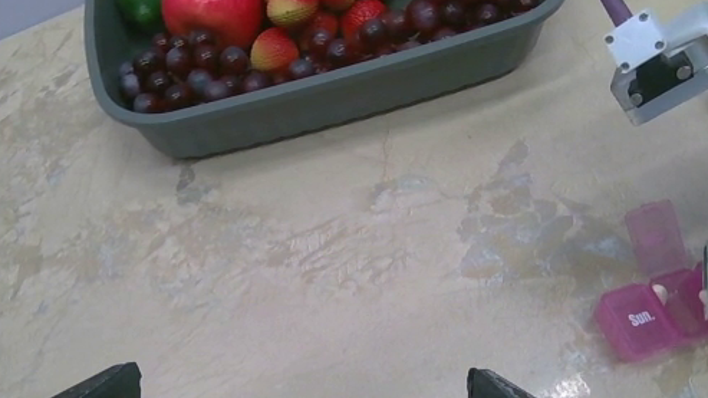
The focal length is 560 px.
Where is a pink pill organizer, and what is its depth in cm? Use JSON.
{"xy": [644, 326], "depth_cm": 30.1}
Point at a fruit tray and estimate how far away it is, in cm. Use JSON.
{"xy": [398, 79], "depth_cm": 38.7}
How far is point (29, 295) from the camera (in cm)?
39.8
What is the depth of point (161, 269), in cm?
39.2
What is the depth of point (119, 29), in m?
0.47
